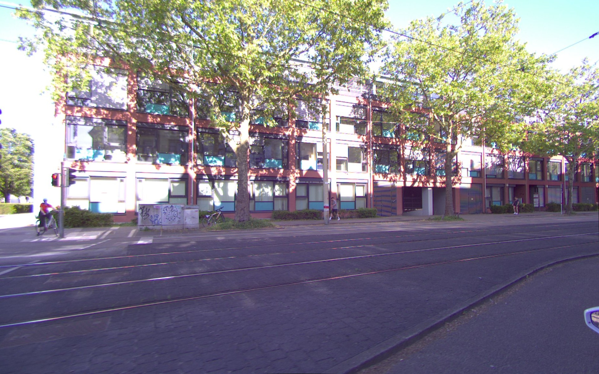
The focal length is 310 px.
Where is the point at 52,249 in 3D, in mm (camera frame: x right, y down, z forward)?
(-7296, 1701, 8979)

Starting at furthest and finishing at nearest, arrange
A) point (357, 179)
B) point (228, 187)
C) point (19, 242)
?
point (357, 179), point (228, 187), point (19, 242)

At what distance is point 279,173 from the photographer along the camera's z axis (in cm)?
2398

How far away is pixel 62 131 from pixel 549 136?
42.9 meters

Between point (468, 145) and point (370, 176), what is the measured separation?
1321cm

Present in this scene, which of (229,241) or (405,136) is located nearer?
(229,241)

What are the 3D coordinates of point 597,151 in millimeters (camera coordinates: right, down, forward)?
(42327, -5168, 43989)

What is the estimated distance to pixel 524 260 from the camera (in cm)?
645

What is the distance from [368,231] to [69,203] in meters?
17.0

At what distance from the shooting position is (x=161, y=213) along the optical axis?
54.7 ft

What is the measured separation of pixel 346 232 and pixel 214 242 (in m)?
5.16

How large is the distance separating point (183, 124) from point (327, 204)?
1124 cm

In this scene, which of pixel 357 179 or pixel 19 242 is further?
pixel 357 179

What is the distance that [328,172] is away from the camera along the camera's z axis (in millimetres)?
25753

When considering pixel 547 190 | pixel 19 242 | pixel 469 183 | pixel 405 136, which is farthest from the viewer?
pixel 547 190

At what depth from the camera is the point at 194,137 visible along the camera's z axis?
21514mm

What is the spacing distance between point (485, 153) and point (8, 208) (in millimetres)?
50105

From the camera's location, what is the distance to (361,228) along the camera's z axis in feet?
48.5

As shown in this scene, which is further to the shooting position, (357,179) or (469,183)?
(469,183)

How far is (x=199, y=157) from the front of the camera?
22.1m

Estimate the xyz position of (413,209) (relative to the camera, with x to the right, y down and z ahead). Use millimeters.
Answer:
(11737, 2021, 32194)

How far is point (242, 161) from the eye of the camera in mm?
17555

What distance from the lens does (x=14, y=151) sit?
41.9 m
